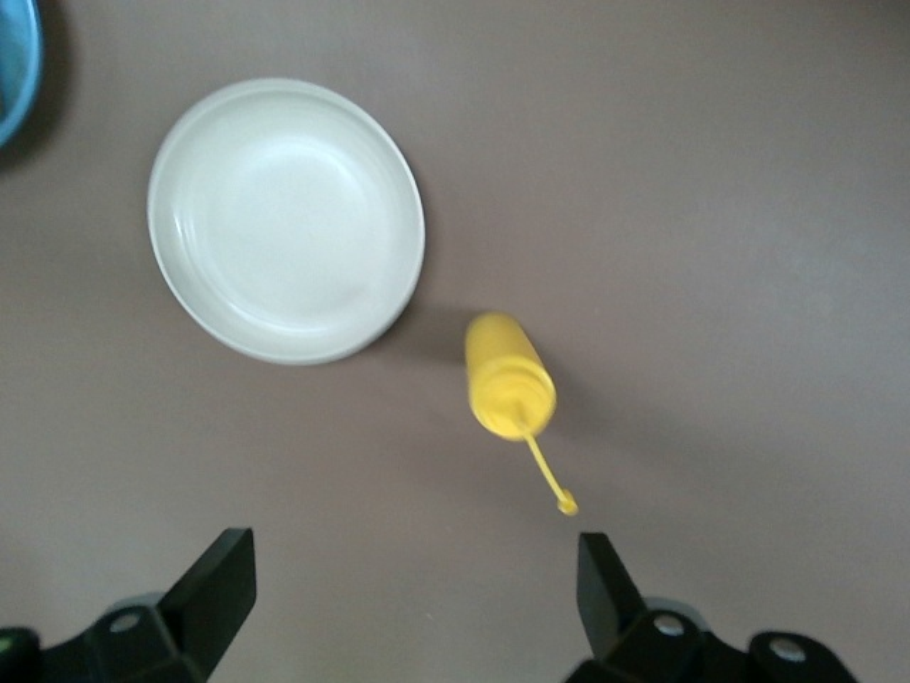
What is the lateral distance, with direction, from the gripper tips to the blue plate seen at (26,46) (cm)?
left 28.3

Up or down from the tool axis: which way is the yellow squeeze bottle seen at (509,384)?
up

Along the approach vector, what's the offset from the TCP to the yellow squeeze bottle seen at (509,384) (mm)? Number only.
146

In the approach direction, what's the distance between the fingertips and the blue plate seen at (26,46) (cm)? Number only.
24.3

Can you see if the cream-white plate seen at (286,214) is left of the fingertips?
yes

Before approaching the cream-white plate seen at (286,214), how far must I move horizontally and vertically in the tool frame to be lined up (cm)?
left 11.7, up 12.8

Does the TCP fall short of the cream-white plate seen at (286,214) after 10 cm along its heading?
yes

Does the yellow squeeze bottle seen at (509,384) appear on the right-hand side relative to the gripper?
yes

